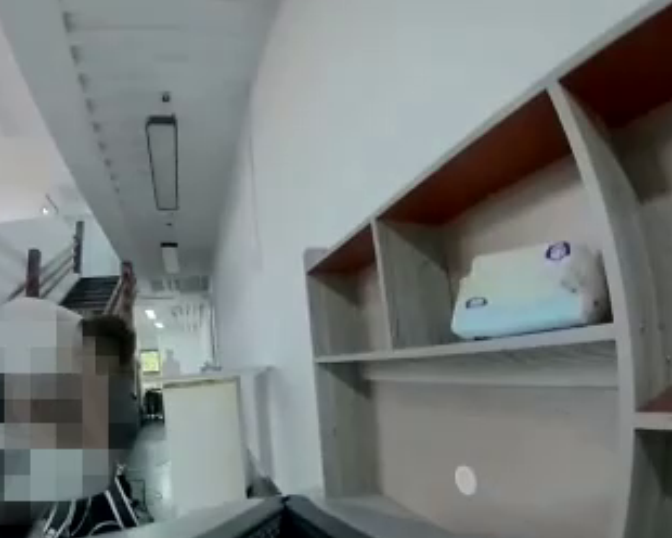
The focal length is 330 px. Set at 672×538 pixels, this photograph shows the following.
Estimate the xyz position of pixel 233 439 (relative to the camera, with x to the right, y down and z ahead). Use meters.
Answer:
(-0.385, 0.638, 1.082)

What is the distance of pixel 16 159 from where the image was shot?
337.7 cm

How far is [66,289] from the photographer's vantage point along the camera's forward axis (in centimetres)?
459.0

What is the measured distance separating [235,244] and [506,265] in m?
2.447

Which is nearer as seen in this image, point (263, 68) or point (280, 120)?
point (280, 120)

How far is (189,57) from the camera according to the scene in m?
1.782

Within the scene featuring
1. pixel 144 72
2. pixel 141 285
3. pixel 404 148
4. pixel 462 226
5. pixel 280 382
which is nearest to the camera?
pixel 462 226

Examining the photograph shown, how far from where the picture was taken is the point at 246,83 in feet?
6.795

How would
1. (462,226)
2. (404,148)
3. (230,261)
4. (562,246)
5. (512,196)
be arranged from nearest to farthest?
(562,246)
(512,196)
(462,226)
(404,148)
(230,261)

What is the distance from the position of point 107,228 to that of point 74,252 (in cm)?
318.7

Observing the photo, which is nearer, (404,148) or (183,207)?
(404,148)

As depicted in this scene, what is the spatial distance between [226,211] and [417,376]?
9.593ft

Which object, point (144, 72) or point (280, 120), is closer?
point (280, 120)

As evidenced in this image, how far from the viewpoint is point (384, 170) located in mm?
743

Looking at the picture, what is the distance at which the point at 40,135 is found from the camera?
332.3cm

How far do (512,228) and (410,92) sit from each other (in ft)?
1.230

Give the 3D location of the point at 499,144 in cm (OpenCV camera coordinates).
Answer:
(17.9, -14.0, 35.0)

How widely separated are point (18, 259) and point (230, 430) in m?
4.510

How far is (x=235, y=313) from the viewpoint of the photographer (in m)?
2.601

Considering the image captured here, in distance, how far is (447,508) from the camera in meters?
0.476

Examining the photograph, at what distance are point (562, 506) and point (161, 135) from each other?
239.6 centimetres

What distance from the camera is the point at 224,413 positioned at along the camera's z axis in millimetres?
1075

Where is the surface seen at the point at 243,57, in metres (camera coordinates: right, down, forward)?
(-0.522, -1.325, 1.878)
